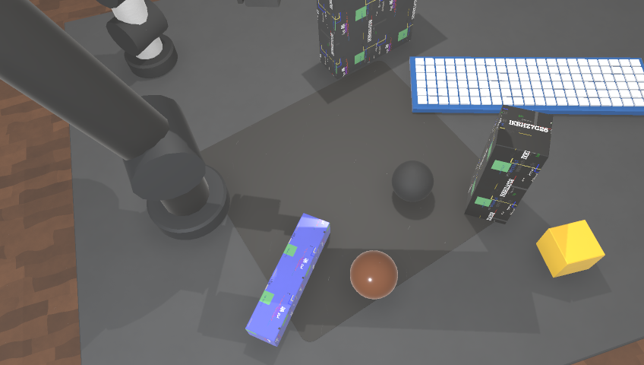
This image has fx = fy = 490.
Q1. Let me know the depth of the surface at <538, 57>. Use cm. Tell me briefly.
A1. Estimated at 92.8 cm.

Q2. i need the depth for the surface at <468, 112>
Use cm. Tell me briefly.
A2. The camera is 88.1 cm from the surface at <468, 112>.

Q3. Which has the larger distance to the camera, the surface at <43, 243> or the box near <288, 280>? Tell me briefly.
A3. I think the surface at <43, 243>.

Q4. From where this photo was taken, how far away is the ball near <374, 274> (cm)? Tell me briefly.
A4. Roughly 66.8 cm.

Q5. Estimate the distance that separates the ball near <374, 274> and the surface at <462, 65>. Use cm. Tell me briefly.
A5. Best guess: 47.6 cm.

